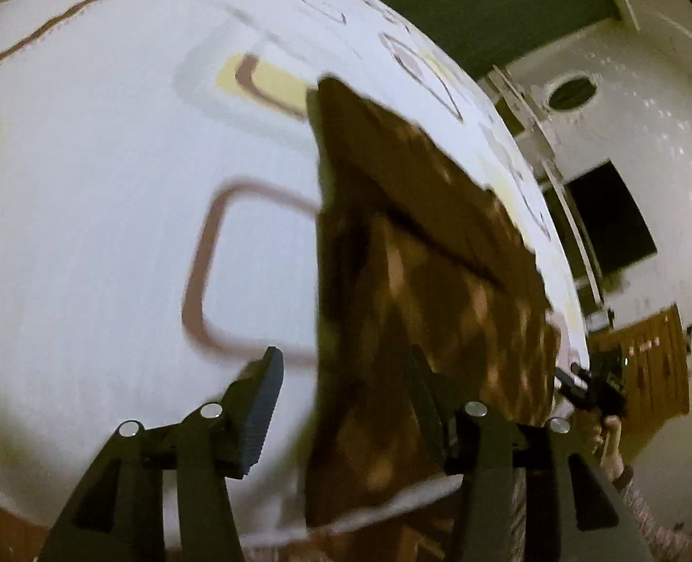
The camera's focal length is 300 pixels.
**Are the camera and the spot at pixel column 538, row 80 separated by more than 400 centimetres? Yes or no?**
no

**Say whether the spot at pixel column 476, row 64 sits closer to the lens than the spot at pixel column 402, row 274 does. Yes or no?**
no

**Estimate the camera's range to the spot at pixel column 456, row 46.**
The z-distance from the camera to the spot at pixel column 456, row 46 is 211 centimetres.

